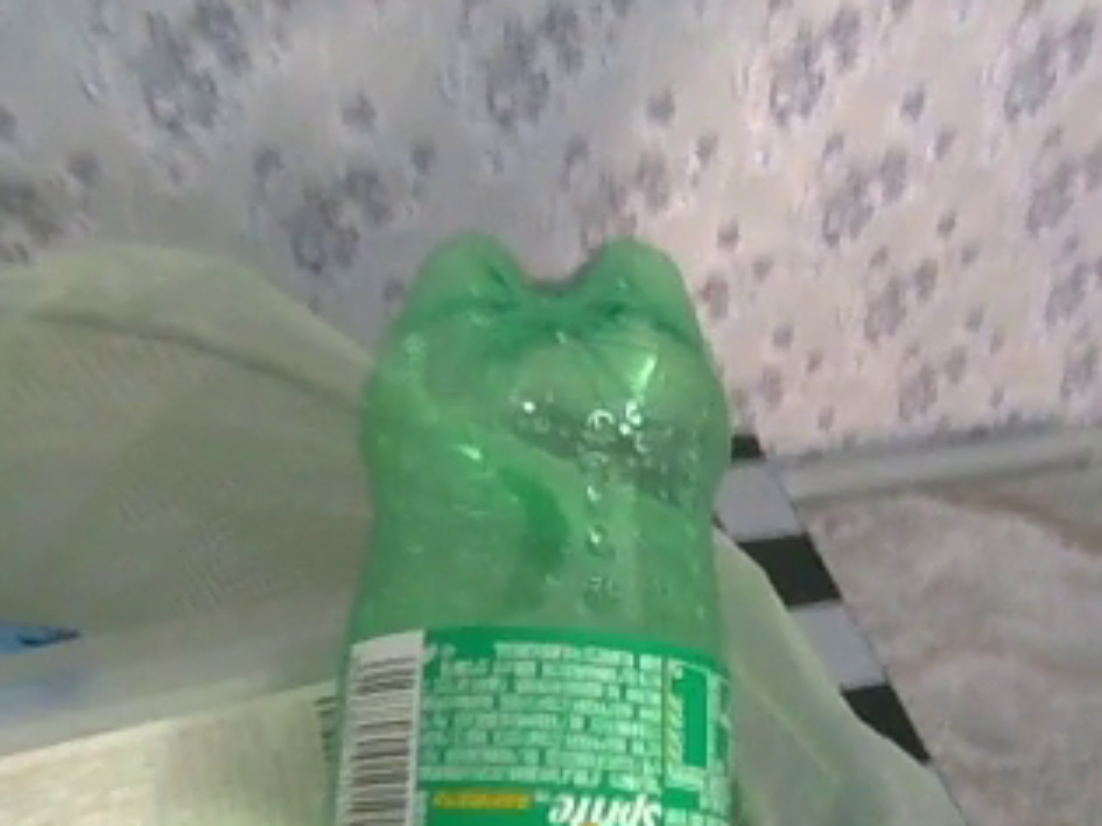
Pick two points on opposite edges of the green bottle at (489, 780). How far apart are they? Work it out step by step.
Actual span ≈ 5.6 cm
Edges: (338, 769), (729, 799)
Span in the image = √((729 - 338)² + (799 - 769)²) = 392 px
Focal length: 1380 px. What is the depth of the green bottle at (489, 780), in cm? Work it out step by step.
Depth = focal length × actual span / span in the image = 1380 × 5.6 / 392 = 19.7 cm
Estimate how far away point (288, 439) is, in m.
0.288
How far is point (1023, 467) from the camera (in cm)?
75.5
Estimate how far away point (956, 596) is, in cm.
66.9
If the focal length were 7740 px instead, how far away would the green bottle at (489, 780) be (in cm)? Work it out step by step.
Depth = focal length × actual span / span in the image = 7740 × 5.6 / 392 = 110.6 cm
